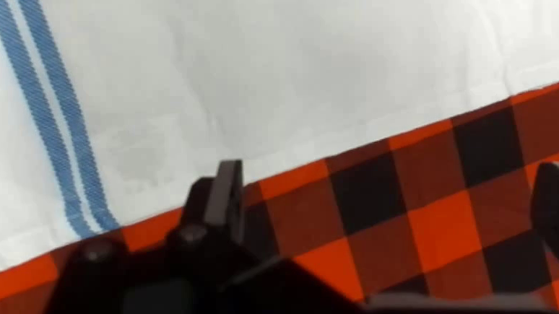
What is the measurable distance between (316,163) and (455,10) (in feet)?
0.39

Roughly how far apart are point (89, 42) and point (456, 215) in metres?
0.23

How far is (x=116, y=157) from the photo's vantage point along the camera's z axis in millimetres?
292

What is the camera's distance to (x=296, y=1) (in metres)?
0.29

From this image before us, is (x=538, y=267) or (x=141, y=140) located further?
(x=538, y=267)

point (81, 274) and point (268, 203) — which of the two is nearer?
point (81, 274)

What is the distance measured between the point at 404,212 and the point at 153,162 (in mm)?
151

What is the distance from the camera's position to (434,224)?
32.7cm

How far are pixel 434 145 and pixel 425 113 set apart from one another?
21 mm

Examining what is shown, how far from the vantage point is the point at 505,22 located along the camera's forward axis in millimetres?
305

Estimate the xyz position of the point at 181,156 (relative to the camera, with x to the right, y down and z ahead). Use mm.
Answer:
(-54, -1, 296)

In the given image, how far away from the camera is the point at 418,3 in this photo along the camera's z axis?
29.5cm

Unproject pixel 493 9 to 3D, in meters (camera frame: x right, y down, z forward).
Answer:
(0.125, -0.086, 0.302)

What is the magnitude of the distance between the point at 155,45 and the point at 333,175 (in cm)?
12.4

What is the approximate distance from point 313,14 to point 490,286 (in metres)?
0.20

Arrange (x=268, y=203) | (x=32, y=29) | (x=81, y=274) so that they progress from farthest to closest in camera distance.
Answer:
1. (x=268, y=203)
2. (x=32, y=29)
3. (x=81, y=274)

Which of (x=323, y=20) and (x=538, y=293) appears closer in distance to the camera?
(x=323, y=20)

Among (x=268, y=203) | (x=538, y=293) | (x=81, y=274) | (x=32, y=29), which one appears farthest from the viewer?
(x=538, y=293)

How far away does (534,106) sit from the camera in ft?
1.05

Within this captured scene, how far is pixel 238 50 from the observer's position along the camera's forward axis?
0.944 feet

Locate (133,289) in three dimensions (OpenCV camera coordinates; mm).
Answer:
(-28, 25, 102)

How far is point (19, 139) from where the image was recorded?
283 millimetres

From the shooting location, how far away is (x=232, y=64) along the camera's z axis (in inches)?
11.38
